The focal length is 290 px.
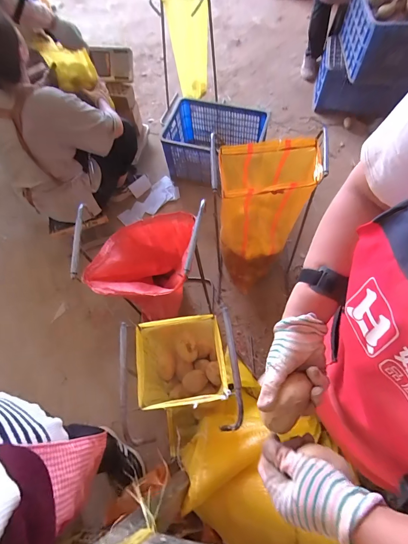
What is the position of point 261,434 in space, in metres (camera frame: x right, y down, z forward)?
(0.171, 0.474, 0.868)

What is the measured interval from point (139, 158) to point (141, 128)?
0.17 meters

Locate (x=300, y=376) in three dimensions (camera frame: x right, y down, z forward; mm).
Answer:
(130, 139, 393)

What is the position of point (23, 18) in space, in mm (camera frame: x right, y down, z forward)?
(-595, -841, 957)

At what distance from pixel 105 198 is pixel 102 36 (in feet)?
4.64

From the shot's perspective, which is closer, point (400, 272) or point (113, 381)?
point (400, 272)

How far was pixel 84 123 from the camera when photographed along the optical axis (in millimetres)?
1042

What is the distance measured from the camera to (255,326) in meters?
1.33

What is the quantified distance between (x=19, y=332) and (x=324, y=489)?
1400 millimetres

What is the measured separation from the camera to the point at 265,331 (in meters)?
1.31

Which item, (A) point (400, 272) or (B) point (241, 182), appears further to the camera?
(B) point (241, 182)

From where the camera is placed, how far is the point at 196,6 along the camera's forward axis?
46.42 inches

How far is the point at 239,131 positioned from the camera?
5.043 ft

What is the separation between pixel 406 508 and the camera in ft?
1.02

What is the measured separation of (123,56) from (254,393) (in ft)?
5.28

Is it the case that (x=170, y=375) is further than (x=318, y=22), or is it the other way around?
(x=318, y=22)

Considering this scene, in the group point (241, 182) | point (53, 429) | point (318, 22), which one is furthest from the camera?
point (318, 22)

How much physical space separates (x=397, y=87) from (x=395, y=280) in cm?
194.9

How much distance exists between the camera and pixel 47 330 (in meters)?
1.36

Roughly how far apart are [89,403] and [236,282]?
2.658 feet

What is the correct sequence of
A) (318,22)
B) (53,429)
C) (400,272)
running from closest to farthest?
(400,272) < (53,429) < (318,22)

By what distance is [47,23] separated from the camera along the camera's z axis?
1016 mm

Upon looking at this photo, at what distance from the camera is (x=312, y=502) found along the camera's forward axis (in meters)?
0.30
